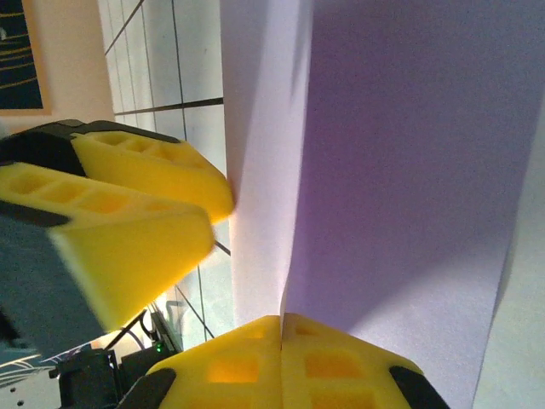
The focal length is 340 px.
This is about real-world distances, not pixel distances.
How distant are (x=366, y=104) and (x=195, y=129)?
17.1 centimetres

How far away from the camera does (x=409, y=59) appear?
9.2 centimetres

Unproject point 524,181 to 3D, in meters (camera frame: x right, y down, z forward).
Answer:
(0.056, -0.006, 0.074)

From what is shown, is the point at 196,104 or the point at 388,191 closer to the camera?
the point at 388,191

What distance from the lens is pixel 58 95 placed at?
606 mm

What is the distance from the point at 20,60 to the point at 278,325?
71.2 centimetres

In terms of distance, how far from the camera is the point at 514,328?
3.18 inches

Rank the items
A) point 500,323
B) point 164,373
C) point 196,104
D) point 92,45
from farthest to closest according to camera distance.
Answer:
point 92,45 > point 196,104 > point 500,323 > point 164,373

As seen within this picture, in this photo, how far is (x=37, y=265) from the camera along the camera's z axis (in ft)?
0.272

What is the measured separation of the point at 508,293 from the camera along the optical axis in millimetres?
81

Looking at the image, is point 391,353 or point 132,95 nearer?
point 391,353

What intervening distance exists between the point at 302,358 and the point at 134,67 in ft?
1.382

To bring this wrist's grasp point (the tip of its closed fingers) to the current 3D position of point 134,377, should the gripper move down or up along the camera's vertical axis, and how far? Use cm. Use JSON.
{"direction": "down", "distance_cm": 19.0}

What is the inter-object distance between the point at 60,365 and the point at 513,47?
51.2 cm

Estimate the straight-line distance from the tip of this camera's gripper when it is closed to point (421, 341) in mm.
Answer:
47

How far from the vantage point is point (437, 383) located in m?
0.103

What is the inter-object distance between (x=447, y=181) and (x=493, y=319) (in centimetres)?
3.7

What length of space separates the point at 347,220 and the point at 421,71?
0.181 feet

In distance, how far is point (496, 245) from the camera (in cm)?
8.1

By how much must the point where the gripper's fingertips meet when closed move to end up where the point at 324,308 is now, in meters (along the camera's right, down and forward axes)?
(0.020, 0.009, 0.052)

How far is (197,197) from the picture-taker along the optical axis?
0.123m

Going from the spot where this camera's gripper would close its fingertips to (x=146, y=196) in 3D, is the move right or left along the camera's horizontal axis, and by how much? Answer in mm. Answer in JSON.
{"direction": "left", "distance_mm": 39}

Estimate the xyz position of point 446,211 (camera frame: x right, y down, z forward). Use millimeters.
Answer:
(47, 1, 91)

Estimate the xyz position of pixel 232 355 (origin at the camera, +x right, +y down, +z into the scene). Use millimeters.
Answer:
(-8, 31, 71)

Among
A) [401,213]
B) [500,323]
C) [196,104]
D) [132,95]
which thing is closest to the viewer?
[500,323]

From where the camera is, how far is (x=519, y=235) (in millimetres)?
77

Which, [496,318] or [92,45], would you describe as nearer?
[496,318]
